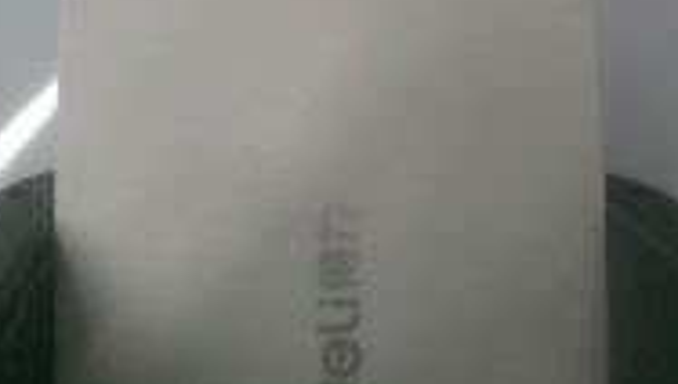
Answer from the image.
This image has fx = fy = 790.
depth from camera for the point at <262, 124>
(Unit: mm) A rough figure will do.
88mm
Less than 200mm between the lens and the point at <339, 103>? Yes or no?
yes
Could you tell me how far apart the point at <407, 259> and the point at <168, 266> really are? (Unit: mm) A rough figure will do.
27mm
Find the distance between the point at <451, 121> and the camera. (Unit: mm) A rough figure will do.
92mm
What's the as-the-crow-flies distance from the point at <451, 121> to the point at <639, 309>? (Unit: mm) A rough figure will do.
28mm
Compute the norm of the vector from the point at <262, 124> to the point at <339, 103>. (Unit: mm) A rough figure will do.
9mm
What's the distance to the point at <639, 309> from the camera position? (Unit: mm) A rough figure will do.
88mm
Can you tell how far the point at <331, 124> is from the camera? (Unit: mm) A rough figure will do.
90mm
